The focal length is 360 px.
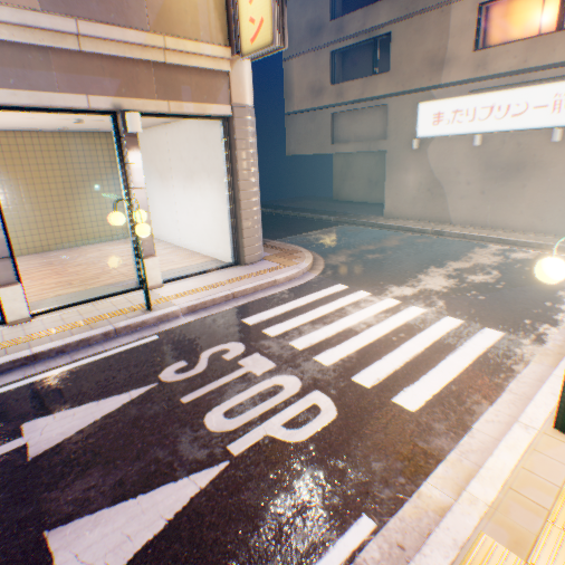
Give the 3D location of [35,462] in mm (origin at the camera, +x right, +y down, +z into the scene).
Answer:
(-2895, 2101, 4300)

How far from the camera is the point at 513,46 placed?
41.1 feet

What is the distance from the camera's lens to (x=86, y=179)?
14.2 m

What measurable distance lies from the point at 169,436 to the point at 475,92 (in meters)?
16.3

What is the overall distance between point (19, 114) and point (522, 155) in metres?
16.2

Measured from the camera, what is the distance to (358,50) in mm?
18011

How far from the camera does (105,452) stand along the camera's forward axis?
173 inches

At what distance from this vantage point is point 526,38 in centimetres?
1226

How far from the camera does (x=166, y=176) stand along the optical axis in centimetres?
1349

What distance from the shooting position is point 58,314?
26.2 feet

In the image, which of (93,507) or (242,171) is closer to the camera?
(93,507)

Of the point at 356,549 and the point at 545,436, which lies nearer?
the point at 356,549

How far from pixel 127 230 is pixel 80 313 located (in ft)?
28.1

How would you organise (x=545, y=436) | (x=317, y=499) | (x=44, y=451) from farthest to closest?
(x=44, y=451) → (x=545, y=436) → (x=317, y=499)

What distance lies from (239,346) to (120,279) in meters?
5.36

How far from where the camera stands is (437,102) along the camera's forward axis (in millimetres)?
14783

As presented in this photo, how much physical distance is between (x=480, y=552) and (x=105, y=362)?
19.3 feet

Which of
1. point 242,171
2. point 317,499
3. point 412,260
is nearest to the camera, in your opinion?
point 317,499

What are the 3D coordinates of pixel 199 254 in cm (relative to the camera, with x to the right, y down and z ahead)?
(-294, -103, 1266)

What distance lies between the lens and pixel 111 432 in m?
4.71

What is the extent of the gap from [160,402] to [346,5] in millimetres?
21065

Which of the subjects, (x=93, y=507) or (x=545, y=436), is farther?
(x=545, y=436)

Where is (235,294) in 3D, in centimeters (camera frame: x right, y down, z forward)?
(-117, 27, 887)
